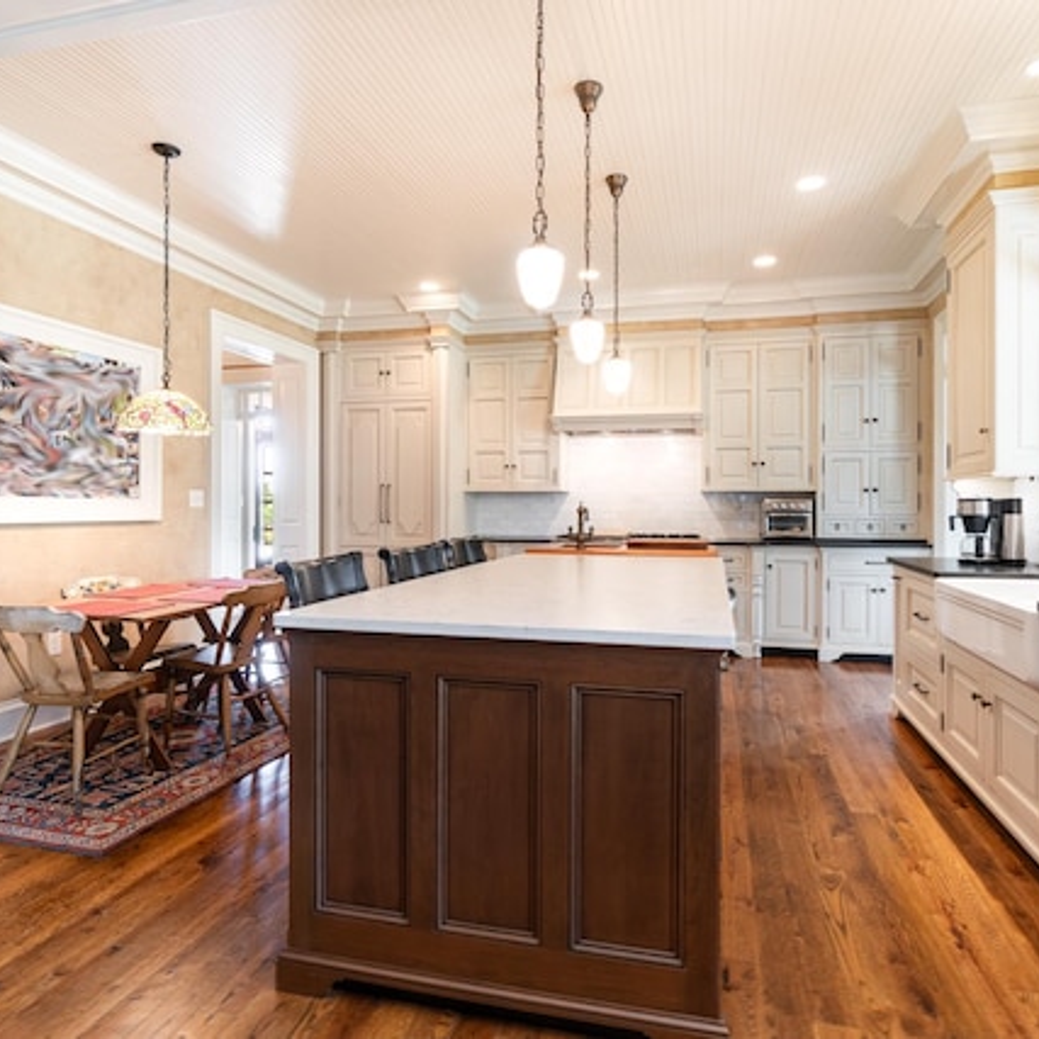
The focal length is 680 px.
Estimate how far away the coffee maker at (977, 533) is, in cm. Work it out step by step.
Edge pixels: (977, 497), (977, 560)
Actual span ≈ 31.0 cm
Span in pixels = 560 - 497 = 63 px
Depth = focal length · actual span / span in pixels = 680 · 31.0 / 63 = 334.6 cm
